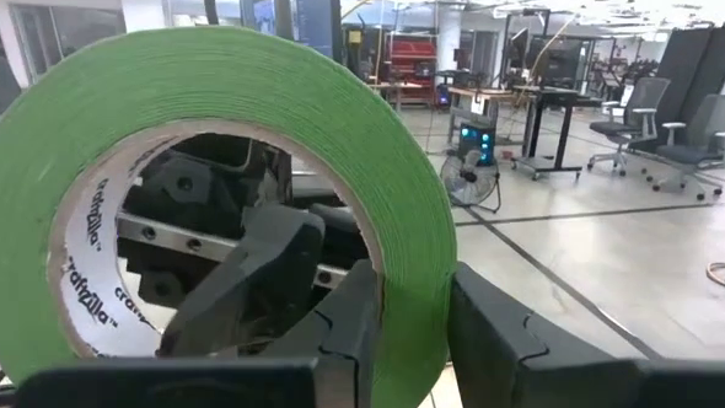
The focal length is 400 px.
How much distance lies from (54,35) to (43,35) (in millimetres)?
127

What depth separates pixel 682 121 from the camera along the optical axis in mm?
4581

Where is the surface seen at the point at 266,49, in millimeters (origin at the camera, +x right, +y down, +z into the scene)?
(-20, -32, 83)

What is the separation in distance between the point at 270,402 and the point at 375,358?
6.4cm

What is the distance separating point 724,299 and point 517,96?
2972mm

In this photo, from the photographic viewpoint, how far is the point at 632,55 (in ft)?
17.135

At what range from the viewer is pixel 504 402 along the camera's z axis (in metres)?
0.064

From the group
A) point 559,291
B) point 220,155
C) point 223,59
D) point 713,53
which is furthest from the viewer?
point 713,53

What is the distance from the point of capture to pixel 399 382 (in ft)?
0.316

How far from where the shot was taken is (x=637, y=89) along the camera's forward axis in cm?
472.4

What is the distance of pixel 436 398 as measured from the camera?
0.564 meters

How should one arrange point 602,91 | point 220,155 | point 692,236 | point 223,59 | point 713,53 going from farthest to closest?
point 602,91
point 713,53
point 692,236
point 220,155
point 223,59

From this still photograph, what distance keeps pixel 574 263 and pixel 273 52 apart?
3047mm

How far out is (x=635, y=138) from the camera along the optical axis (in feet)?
15.451

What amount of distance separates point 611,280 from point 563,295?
429 mm

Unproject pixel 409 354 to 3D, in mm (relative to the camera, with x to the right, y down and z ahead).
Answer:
(11, 36, 95)

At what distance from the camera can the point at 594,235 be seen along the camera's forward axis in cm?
313.9

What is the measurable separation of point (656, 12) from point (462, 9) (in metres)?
2.511

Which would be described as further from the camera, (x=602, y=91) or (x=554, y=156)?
(x=602, y=91)

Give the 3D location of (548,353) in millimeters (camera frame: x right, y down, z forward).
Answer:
(28, 23, 59)

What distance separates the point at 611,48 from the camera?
525.1cm

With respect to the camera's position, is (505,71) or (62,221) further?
(505,71)

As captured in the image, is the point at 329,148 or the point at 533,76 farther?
the point at 533,76
